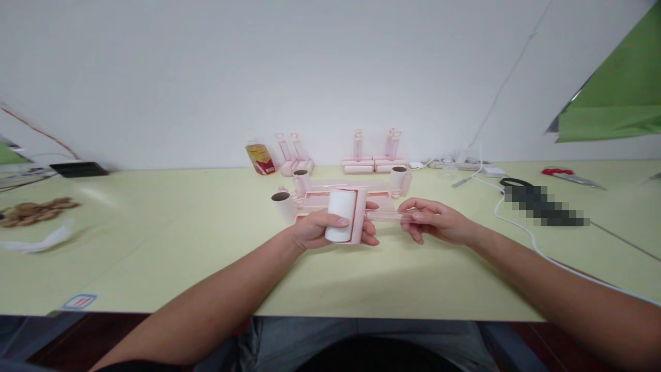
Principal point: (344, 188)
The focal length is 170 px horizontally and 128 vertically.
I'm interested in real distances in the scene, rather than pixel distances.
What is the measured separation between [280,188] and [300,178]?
0.071 m

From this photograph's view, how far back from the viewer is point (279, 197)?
0.361 m

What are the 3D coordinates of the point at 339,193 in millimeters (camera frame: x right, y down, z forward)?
(-8, 10, 252)

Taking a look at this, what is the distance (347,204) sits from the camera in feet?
0.833

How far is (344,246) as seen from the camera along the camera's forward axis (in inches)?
13.23

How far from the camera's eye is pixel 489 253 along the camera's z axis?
0.261 metres

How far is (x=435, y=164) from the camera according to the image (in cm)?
66.1

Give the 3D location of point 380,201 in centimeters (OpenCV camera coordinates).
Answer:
(10.7, 5.1, 50.0)

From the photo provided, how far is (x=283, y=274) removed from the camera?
10.61 inches

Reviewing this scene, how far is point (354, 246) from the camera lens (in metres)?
0.338

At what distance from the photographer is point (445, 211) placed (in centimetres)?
27.7

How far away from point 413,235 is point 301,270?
21.3 centimetres

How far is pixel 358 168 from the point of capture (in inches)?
24.41

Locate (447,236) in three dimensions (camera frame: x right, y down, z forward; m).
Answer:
(0.169, 0.105, 0.275)

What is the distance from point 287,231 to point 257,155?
0.477 meters

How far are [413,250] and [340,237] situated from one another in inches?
6.75

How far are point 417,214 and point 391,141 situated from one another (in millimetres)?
424
